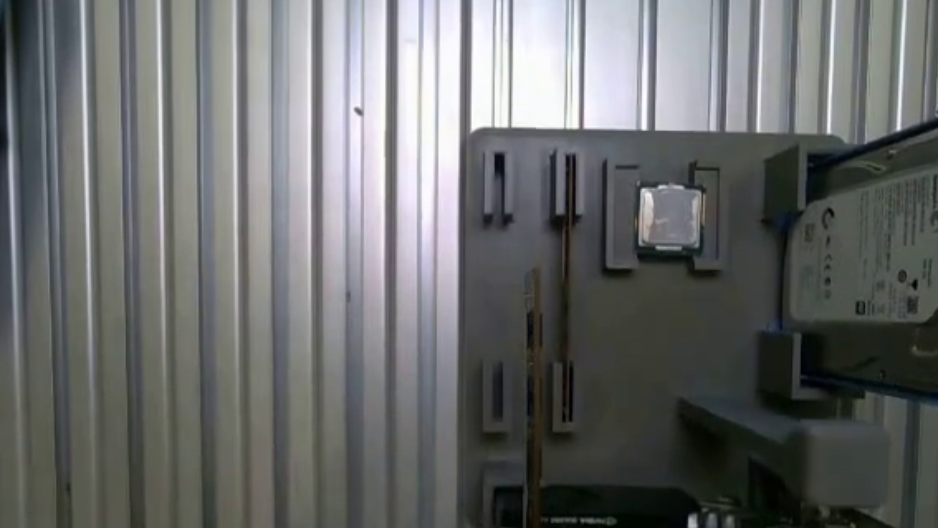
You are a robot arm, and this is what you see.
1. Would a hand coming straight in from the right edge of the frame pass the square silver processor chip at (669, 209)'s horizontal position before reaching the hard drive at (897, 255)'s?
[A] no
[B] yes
[A] no
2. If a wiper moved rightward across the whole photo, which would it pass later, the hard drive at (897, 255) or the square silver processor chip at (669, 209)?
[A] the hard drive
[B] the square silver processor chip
[A] the hard drive
